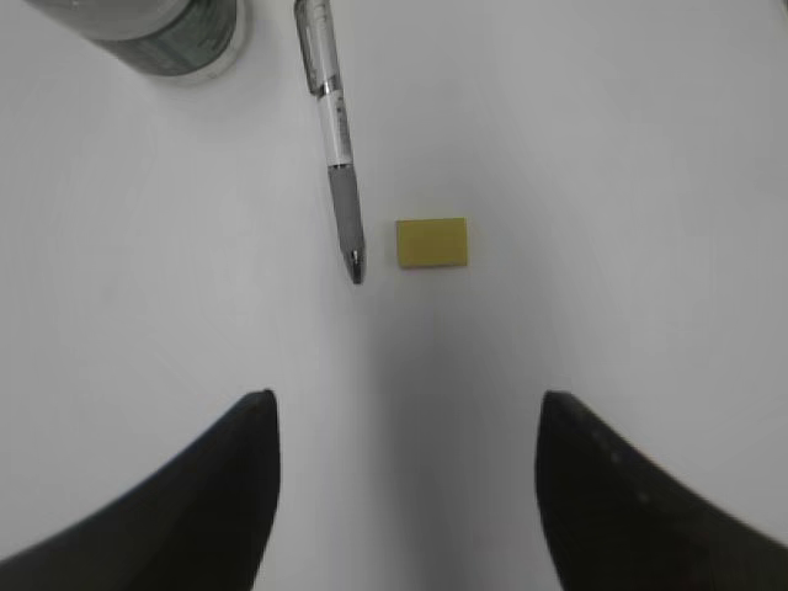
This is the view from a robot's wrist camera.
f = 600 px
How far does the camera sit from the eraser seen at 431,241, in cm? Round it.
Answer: Somewhere near 27 cm.
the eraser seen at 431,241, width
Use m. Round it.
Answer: Approximately 0.02 m.
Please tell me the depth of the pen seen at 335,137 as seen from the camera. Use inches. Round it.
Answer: It's 11 in away.
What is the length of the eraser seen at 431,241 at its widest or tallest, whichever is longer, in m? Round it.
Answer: Probably 0.03 m.
